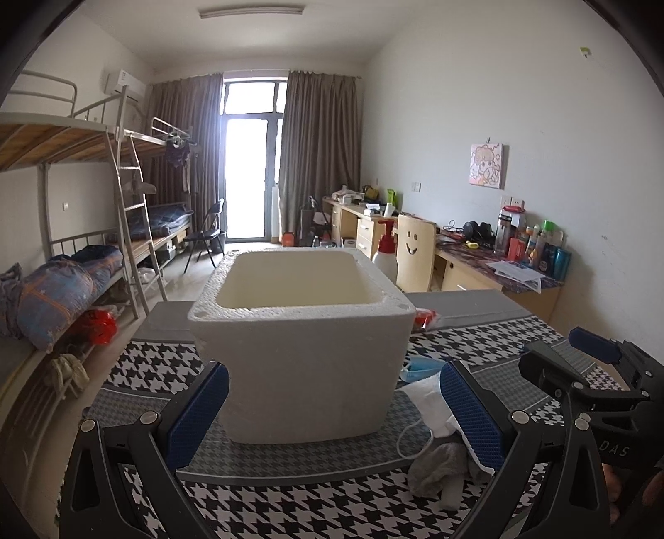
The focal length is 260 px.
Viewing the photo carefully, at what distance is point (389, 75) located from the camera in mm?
2265

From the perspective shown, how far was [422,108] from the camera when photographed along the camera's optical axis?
1.846 m

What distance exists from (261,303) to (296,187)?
3532 mm

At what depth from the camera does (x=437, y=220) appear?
1942 mm

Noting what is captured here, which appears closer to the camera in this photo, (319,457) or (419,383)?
(319,457)

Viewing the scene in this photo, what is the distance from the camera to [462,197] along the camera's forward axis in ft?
5.273

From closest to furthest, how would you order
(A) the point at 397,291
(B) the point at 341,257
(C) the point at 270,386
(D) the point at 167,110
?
(C) the point at 270,386, (A) the point at 397,291, (B) the point at 341,257, (D) the point at 167,110

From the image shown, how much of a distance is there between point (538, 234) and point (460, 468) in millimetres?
1294

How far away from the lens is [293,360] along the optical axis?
0.599 feet

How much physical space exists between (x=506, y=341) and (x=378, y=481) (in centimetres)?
39.3

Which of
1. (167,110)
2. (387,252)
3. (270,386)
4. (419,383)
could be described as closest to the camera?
(270,386)

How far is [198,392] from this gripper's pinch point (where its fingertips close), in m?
0.072

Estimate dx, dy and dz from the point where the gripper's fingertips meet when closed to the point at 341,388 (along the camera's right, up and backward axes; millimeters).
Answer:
(7, -50, -76)

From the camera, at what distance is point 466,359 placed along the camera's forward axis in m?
0.380

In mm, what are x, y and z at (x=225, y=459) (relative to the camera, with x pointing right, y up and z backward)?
(-112, -176, -204)

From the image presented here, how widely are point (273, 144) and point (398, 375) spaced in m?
3.907

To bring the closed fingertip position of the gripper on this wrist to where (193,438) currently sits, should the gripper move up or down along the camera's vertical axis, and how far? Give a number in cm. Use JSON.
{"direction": "down", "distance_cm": 1.7}

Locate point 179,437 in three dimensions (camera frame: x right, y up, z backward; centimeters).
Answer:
(-4.9, -4.7, -6.0)

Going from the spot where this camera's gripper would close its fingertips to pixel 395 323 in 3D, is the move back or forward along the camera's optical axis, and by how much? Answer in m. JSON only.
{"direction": "forward", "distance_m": 0.056}

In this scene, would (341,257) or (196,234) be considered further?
(196,234)

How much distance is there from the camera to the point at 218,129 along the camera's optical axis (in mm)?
2860

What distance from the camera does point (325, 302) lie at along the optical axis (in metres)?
0.341

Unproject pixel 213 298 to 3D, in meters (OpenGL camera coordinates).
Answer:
(-0.096, -0.007, -0.187)

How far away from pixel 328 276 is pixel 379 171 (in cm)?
306.1

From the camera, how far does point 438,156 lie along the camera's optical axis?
5.899ft

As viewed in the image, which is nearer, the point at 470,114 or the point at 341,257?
the point at 341,257

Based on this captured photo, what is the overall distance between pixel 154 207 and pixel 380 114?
3.362m
